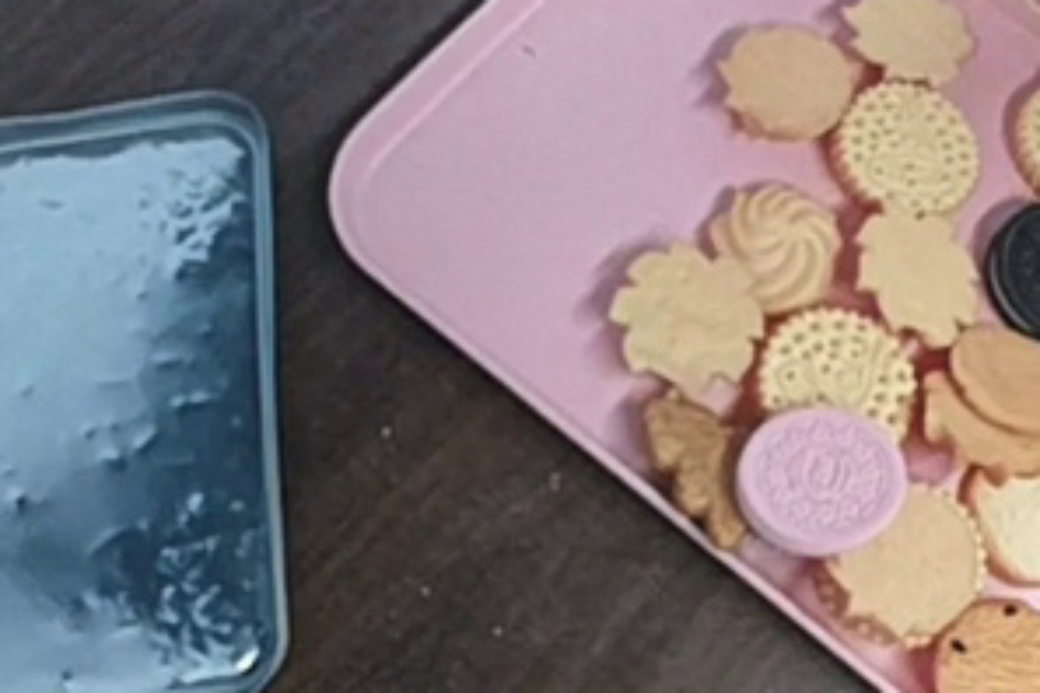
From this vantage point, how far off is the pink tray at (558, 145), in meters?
The pink tray at (558, 145) sits about 0.352 m away.
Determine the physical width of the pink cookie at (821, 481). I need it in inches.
1.8 in, roughly.
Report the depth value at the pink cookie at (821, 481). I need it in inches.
About 12.0 in.
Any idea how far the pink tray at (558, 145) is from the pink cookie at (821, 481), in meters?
Around 0.131 m, point to point.
